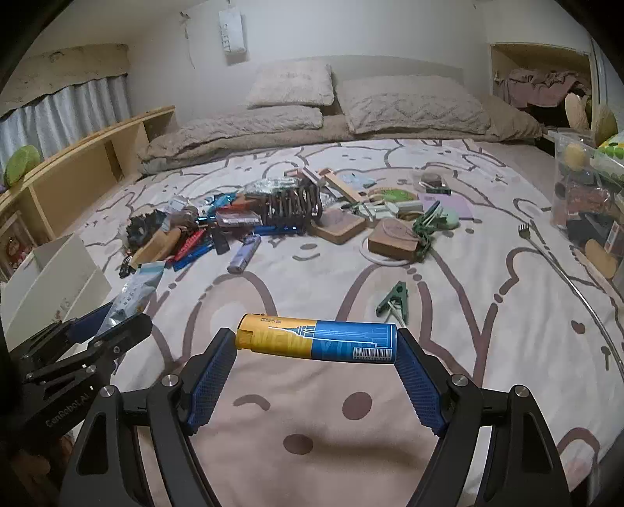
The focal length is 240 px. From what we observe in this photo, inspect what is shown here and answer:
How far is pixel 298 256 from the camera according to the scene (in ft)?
1.05

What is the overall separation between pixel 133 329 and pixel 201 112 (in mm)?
1432

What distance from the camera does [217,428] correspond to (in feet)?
0.51

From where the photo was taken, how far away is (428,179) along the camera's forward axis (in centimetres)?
43.4

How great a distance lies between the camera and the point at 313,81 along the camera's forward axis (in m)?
0.82

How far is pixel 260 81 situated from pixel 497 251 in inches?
44.29

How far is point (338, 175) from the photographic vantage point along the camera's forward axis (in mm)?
506

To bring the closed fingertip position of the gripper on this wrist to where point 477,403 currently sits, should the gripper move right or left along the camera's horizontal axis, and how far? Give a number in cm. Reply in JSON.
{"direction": "right", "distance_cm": 5.0}

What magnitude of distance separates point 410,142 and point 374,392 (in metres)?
0.82

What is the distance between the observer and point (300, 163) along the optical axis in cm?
63.7

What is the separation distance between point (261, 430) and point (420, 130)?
1.01 m

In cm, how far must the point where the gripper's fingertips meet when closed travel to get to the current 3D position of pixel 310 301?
12.9

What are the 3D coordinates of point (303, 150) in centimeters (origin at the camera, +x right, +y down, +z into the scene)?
(-3.5, -39.4, 73.9)

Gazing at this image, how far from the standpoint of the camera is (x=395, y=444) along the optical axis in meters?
0.13

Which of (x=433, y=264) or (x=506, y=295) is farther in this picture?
(x=433, y=264)

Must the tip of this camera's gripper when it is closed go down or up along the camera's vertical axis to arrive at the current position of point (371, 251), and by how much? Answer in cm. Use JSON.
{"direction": "up", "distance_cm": 5.9}

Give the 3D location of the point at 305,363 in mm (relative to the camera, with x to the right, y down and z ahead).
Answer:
(-7, 82, 198)

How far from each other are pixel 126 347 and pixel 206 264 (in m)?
0.24

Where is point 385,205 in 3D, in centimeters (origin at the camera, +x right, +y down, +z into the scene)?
(11.6, -10.3, 37.2)

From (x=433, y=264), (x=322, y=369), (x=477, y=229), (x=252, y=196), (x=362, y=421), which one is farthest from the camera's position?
(x=252, y=196)

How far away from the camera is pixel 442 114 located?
72.9 cm

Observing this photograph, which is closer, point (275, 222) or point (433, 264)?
point (433, 264)

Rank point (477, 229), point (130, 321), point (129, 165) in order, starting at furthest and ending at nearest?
point (129, 165)
point (477, 229)
point (130, 321)

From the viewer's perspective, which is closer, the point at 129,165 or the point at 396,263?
the point at 396,263

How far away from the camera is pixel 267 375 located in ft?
0.63

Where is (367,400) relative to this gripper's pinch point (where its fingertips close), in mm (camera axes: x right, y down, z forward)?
(40, 66, 35)

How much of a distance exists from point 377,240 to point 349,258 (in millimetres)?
43
